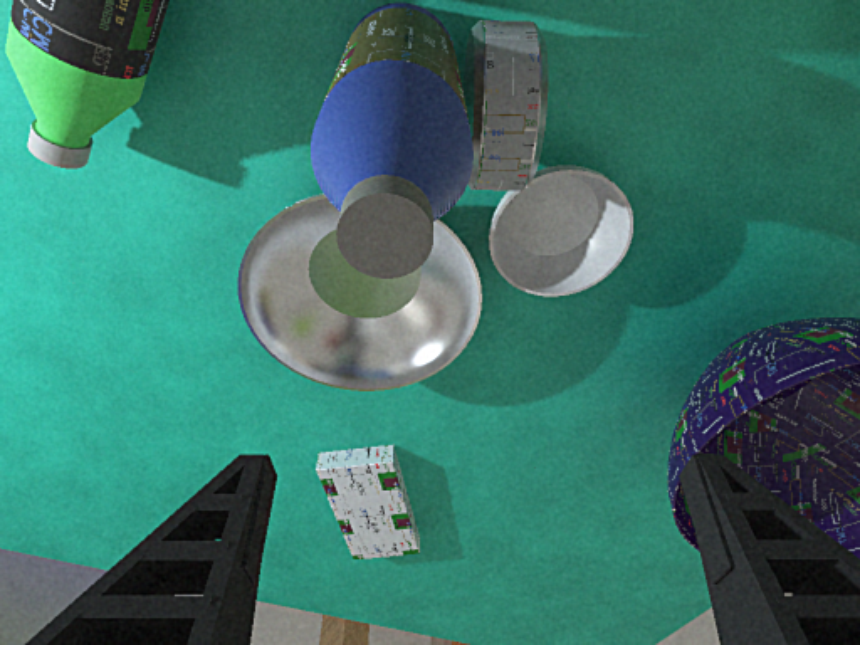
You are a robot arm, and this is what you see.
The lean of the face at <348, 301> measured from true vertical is 90°.
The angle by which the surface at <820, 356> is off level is 80°.
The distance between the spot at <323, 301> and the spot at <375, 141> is 10.0 in.
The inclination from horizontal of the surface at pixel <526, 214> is 0°.
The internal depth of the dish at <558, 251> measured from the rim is 1.1 in.
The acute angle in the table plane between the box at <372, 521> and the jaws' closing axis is 81°.
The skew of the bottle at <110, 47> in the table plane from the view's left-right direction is 59°.
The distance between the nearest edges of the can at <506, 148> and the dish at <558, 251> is 0.4 in.
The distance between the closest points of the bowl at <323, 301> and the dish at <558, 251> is 0.5 in.
